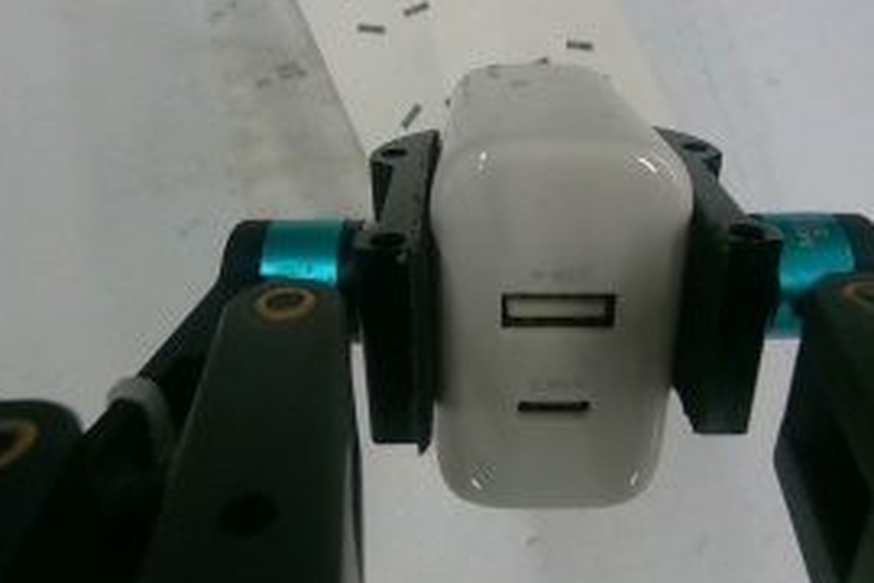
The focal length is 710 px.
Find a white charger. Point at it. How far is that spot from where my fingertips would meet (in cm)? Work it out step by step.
Where the fingertips would meet: pixel (537, 270), depth ~ 11.2 cm
White charger: pixel (561, 199), depth ~ 8.5 cm
Ahead = object depth - fingertip depth = 8.5 - 11.2 = -2.7 cm
Right of the fingertips ~ 0.1 cm
Down from the fingertips ~ -1.0 cm
Total distance = sqrt(ahead**2 + right**2 + down**2) = sqrt((-2.7)**2 + 0.1**2 + (-1.0)**2) = 2.9 cm
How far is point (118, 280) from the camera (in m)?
0.215
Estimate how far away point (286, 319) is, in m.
0.073
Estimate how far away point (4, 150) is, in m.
0.218
